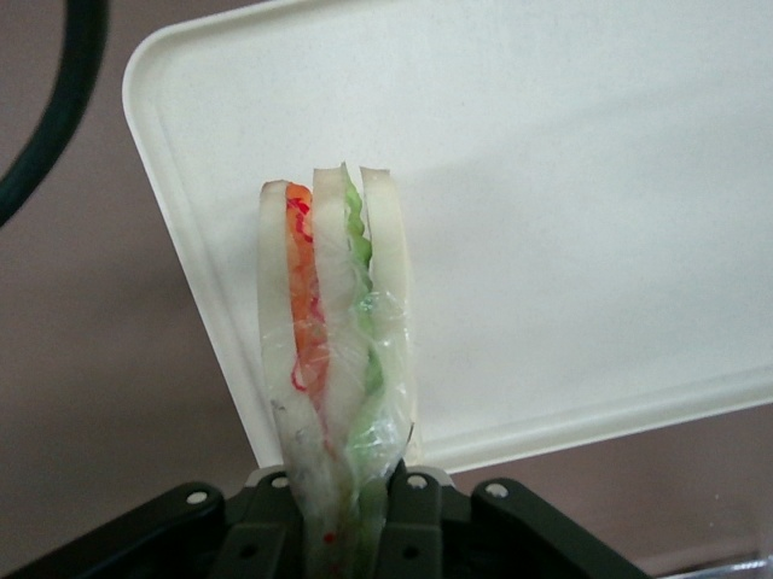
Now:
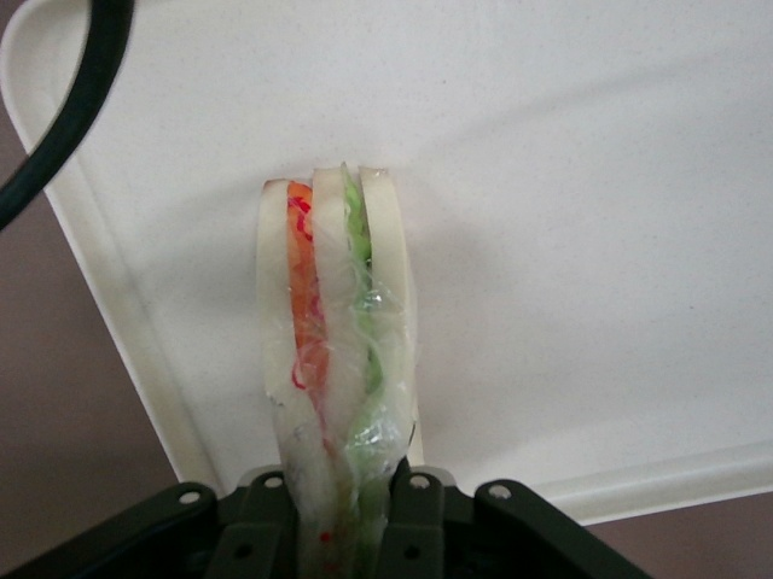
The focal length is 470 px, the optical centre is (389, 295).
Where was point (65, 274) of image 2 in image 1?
[152, 249]
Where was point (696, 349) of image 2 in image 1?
[646, 310]
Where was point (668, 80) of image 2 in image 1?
[626, 106]
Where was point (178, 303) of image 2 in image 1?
[246, 273]
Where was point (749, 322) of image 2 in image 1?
[684, 289]
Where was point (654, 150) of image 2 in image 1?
[616, 158]
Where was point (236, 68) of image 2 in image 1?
[304, 87]
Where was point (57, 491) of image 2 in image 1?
[130, 433]
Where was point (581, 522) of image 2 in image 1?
[559, 449]
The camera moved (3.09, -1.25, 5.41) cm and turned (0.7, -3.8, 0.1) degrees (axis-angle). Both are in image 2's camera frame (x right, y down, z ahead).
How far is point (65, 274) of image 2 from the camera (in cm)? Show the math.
Same point in image 1: (152, 249)
Lens distortion: small
With the camera's turn undone = (152, 249) rotated by (-0.7, 3.8, -0.1) degrees = (190, 256)
Shift in x = 190 - 65 = 125 px
Pixels from centre = 190 - 389 = -199 px
Depth = (focal length · move right - pixels from centre · move ahead) / shift = (470 · 3.09 - (-199) · 5.41) / 125 = (1452.3 - (-1076.59)) / 125 = 2528.89 / 125 = 20.2 cm
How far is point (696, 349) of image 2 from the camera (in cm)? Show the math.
Same point in image 1: (646, 310)
Lens distortion: small
With the camera's turn undone = (646, 310) rotated by (-0.7, 3.8, -0.1) degrees = (688, 316)
Shift in y = 316 - 349 = -33 px
Pixels from centre = 316 - 295 = 21 px
Depth = (focal length · move down - pixels from centre · move ahead) / shift = (470 · (-1.25) - 21 · 5.41) / (-33) = (-587.5 - 113.61) / (-33) = -701.11 / (-33) = 21.2 cm
